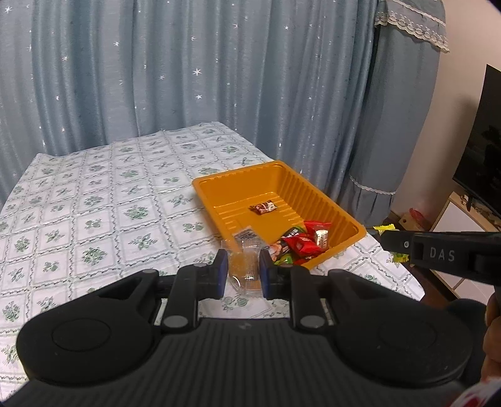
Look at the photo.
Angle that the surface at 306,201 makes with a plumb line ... 15°
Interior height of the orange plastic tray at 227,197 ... 0.07 metres
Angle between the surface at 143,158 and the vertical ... 90°
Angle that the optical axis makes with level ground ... 38°
